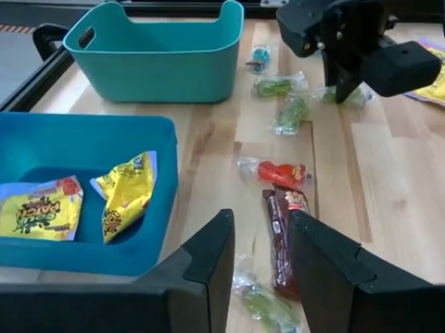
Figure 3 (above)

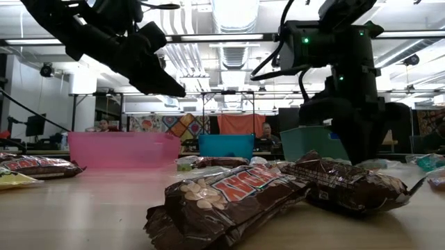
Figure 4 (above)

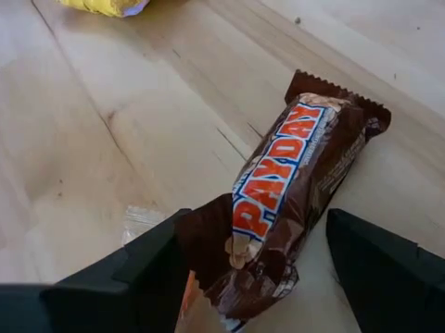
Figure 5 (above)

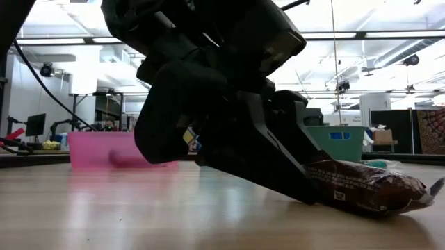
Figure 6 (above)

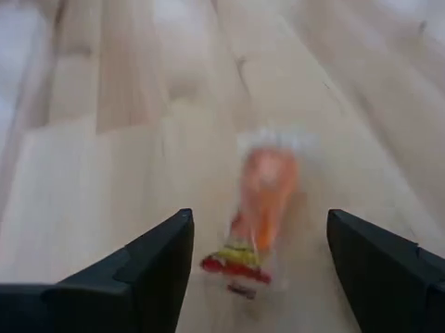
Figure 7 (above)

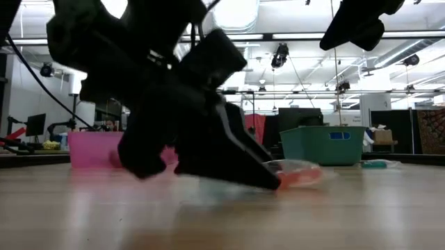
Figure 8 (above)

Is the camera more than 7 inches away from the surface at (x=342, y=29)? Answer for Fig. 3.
Yes

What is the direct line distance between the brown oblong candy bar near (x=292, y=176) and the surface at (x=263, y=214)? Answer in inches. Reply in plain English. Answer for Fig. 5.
Approximately 0.6 inches.

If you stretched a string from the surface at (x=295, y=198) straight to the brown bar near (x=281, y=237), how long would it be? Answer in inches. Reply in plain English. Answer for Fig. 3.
Looks like 1.5 inches.

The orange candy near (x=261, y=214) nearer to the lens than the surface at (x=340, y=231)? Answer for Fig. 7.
No

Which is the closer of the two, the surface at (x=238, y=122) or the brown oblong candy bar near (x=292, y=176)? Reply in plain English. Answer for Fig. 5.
The brown oblong candy bar near (x=292, y=176) sits closer.

